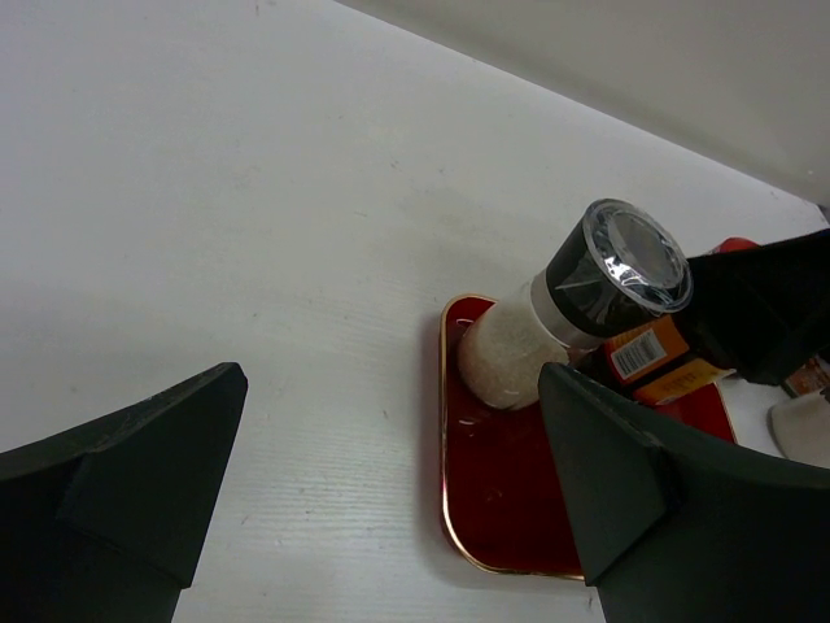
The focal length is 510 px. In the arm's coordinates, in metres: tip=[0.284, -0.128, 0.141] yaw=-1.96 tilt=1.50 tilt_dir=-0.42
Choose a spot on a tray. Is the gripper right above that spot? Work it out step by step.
Tray: at (506, 518)
Going straight down, the gripper lands at: (288, 492)
Gap right in the image ≈ 0.123 m
Gap up in the image ≈ -0.002 m
Image right, in the arm's axes = (cos(yaw), sin(yaw)) = (cos(-1.96), sin(-1.96)) = (-0.379, -0.925)
Image up, in the arm's axes = (-sin(yaw), cos(yaw)) = (0.925, -0.379)
Move = gap right × image right + gap up × image up = 0.123 × (-0.379, -0.925) + (-0.002) × (0.925, -0.379) = (-0.048, -0.113) m
Goal = tip + move = (0.284, -0.128) + (-0.048, -0.113) = (0.236, -0.241) m
Distance to move = √((-0.048)² + (-0.113)²) = 0.123 m
Lined up (within 0.02 m)? 0.123 ≥ 0.02, so no
